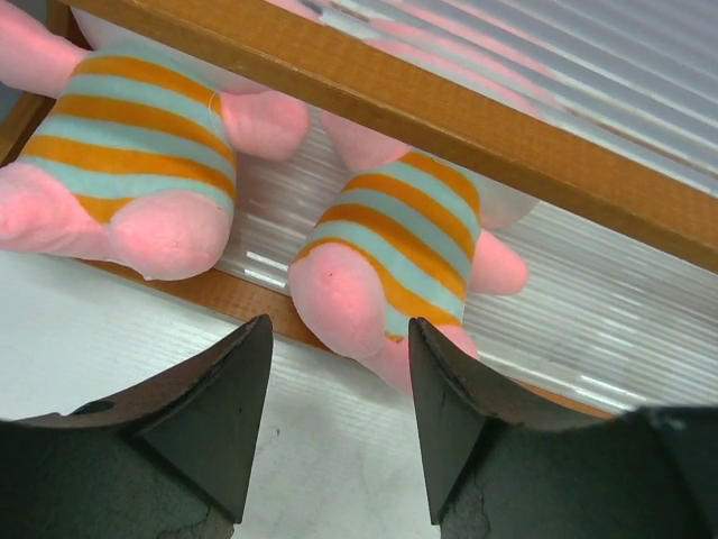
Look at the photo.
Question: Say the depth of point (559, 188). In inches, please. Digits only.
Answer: 4.6

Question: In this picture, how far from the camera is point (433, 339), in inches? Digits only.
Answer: 4.6

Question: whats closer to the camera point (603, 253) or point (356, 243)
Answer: point (356, 243)

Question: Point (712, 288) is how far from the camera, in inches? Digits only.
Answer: 12.4

